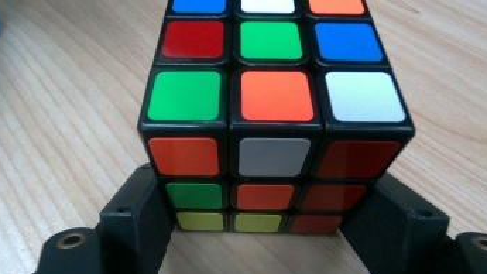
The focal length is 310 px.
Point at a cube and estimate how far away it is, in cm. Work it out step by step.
Position in the image: (274, 99)
Opposite edges: (140, 117), (410, 117)
Size in the image = 410 − 140 = 270 px
Actual size ≈ 4.9 cm
Distance = focal length × actual size / size in the image = 310 × 4.9 / 270 = 5.6 cm
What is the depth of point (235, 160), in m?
0.06
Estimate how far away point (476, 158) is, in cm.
12.6
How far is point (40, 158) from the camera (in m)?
0.12
